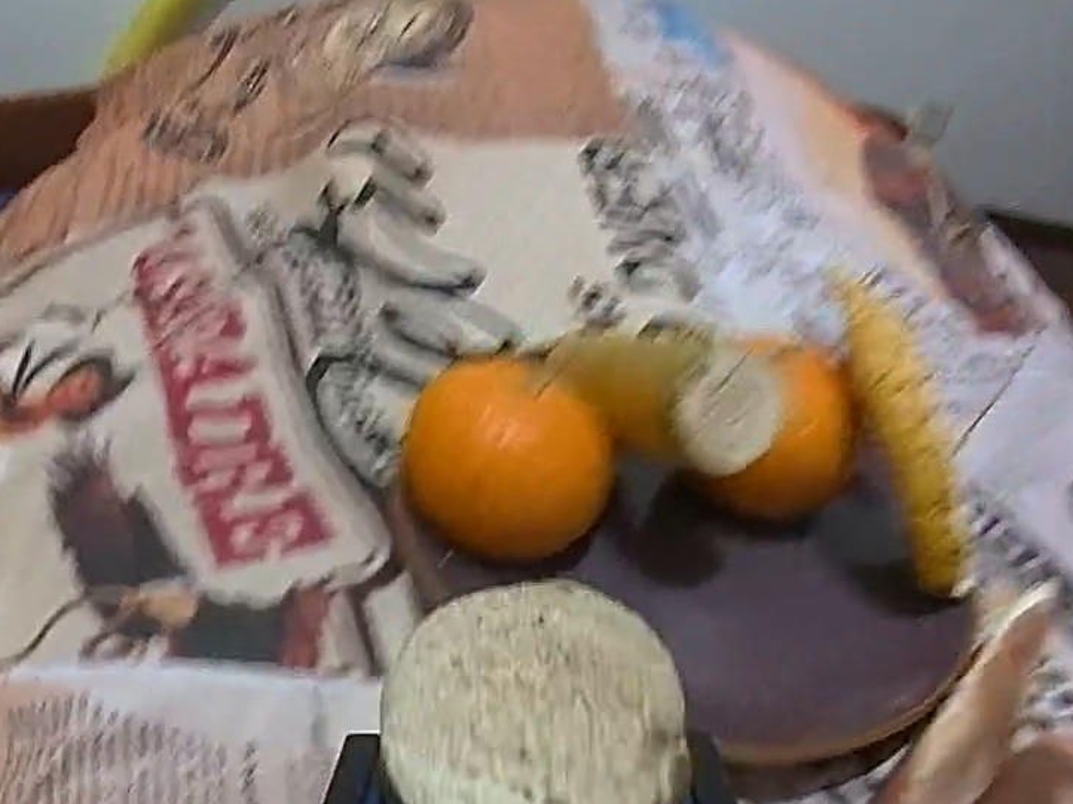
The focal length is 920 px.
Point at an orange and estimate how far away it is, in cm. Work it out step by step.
Position in the image: (503, 459)
Edges: (427, 387), (586, 533)
Apparent span = √((586 − 427)² + (533 − 387)²) = 216 px
True span ≈ 6.2 cm
Distance from the camera = focal length × true span ÷ apparent span = 920 × 6.2 ÷ 216 = 26.4 cm
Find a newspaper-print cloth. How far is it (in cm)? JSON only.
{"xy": [115, 452], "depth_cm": 26.4}
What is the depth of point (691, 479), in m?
0.32
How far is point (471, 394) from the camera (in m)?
0.26
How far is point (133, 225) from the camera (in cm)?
43.4
